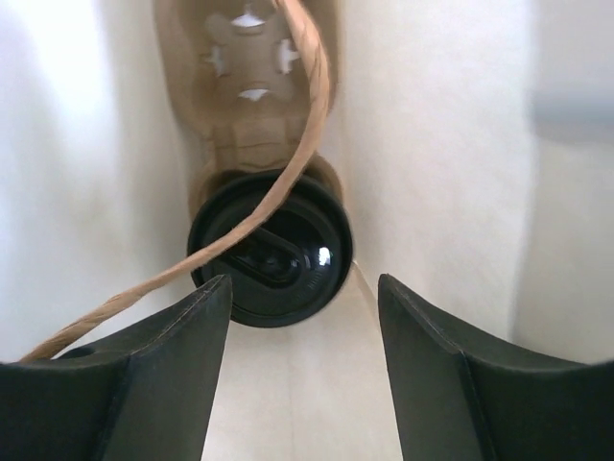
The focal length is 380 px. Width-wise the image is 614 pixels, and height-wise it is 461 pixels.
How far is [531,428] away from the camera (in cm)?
5.3

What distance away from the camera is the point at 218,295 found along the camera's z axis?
12.7 centimetres

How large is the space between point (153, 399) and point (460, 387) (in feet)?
0.196

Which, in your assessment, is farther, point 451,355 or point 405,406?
point 405,406

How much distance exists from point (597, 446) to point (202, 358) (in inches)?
3.67

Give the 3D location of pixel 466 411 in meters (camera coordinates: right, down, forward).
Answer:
(0.028, 0.031, 0.066)

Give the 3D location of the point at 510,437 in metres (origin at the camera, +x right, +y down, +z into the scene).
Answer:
(0.031, 0.031, 0.057)

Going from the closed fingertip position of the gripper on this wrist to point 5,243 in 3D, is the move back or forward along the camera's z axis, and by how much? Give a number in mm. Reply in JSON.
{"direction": "forward", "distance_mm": 84}

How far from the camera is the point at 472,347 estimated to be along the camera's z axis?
0.078 metres

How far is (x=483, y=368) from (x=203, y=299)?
79 millimetres

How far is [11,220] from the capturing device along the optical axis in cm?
23.2

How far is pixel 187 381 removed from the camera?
9.6 cm

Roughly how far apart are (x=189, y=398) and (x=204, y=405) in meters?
0.017

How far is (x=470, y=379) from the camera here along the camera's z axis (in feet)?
0.211

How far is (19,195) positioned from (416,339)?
0.827 feet

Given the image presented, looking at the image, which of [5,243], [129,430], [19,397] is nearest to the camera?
[19,397]

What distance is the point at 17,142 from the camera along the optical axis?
0.734 feet

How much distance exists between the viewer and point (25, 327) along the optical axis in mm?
250

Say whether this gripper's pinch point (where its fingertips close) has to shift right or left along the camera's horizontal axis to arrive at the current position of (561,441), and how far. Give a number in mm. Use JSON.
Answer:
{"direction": "right", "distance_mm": 33}

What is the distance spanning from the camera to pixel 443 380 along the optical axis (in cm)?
7.7

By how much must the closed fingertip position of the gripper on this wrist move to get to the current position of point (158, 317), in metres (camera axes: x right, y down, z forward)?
(-0.038, 0.003, -0.051)

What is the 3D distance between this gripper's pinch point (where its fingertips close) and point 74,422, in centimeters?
10.0

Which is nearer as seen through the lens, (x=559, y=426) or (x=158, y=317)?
(x=559, y=426)

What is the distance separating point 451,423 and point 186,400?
0.063m

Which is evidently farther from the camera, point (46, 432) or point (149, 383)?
point (149, 383)

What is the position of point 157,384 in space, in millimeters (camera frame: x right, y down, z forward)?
(-31, 31, 78)

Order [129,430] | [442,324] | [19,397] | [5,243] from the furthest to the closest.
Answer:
[5,243] → [442,324] → [129,430] → [19,397]
